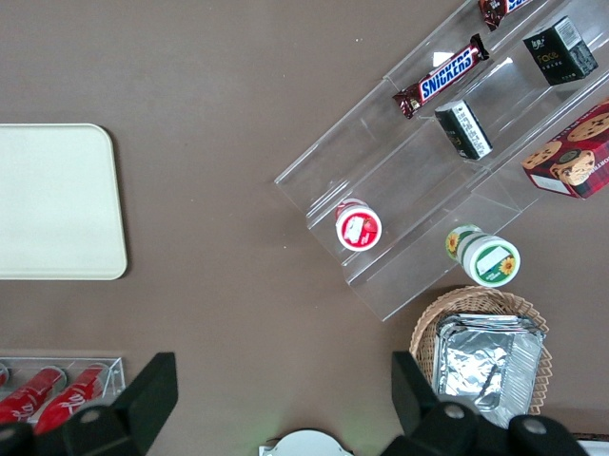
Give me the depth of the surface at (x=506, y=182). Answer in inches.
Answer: 22.3 in
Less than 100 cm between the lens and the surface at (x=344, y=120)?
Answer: yes
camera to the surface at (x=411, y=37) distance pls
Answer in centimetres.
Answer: 54.6 cm
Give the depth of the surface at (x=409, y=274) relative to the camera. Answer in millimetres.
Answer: 580 mm
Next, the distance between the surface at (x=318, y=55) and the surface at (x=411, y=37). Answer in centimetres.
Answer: 13.6 cm
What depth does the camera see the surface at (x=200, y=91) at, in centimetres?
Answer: 57.2 cm
